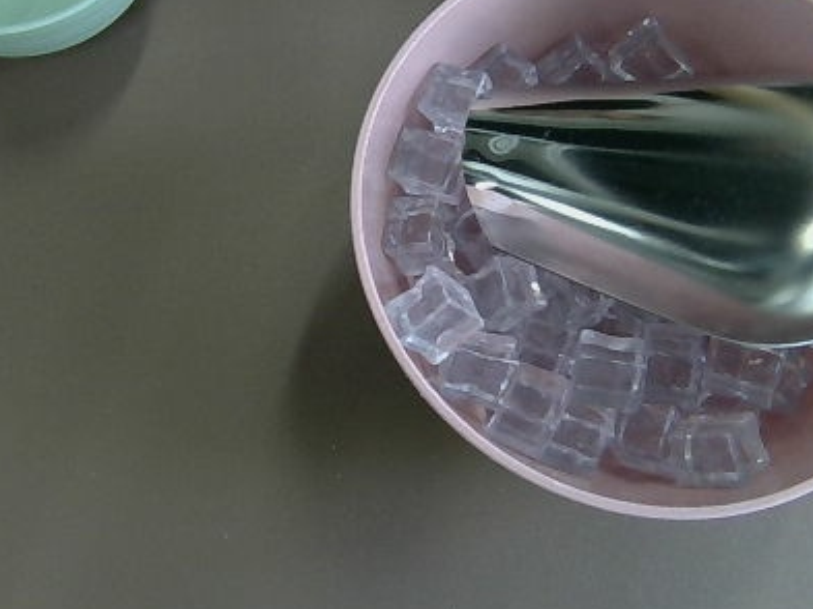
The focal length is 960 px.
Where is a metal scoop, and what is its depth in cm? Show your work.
Location: (760, 214)
Endpoints: (750, 85), (750, 340)
Size in pixels = 340 - 85 = 255 px
Actual size ≈ 8.2 cm
Depth = focal length * actual size / size in pixels = 960 * 8.2 / 255 = 30.9 cm
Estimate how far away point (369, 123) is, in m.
0.313
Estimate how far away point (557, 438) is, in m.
0.335
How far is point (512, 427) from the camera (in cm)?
33.6
